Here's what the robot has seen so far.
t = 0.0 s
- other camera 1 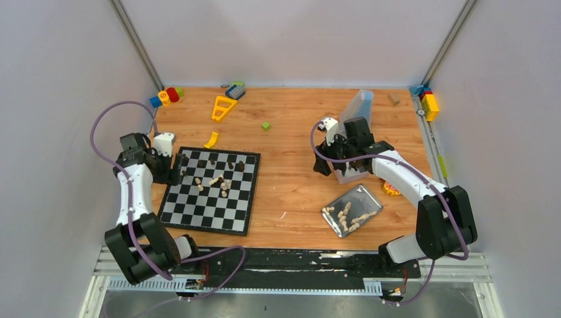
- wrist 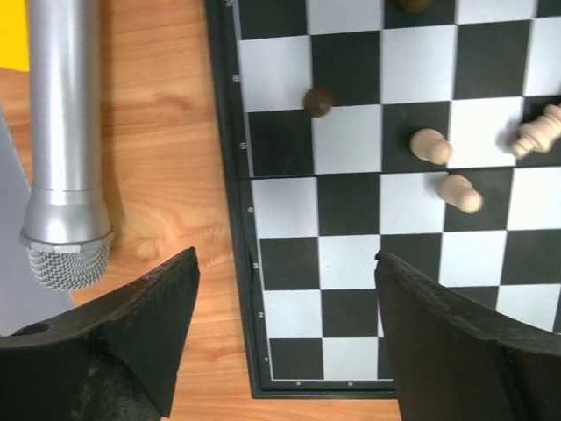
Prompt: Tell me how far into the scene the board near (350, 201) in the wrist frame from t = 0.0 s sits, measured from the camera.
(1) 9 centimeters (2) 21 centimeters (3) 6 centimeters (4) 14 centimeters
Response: 2

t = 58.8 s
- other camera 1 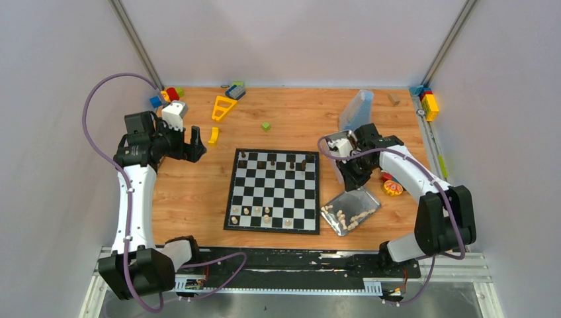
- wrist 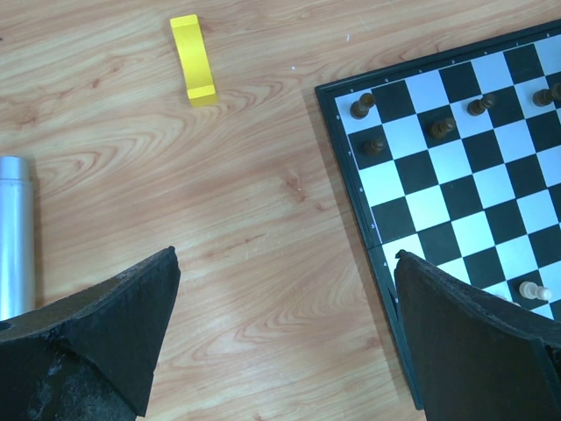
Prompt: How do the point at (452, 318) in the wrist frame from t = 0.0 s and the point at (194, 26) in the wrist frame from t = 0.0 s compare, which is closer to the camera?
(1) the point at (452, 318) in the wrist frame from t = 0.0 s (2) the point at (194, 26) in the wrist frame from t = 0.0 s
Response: 1

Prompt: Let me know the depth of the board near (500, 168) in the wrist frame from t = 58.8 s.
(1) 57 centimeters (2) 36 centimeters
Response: 2

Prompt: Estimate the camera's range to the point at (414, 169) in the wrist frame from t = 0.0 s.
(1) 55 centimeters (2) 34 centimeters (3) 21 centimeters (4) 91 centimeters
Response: 3

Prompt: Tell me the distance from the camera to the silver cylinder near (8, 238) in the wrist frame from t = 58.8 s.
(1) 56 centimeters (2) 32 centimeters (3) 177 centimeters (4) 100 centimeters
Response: 2

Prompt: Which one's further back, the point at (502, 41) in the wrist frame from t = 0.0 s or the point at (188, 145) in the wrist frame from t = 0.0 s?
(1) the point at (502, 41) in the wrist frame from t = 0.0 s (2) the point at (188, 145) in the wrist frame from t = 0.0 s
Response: 2

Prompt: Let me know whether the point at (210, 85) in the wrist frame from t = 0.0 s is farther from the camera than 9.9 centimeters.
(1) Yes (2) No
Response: 1

